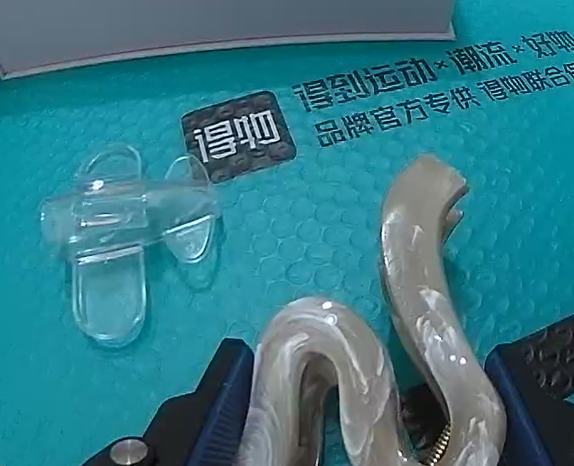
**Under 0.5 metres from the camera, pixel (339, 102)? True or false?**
True.

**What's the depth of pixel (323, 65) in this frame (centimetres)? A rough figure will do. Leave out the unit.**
21

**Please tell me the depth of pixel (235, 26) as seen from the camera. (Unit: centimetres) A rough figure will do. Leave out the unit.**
21

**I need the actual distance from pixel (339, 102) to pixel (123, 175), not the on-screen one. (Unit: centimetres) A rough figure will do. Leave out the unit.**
9

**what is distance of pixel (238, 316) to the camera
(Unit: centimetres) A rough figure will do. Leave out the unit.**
16

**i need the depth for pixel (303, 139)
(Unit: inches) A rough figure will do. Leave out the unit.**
7

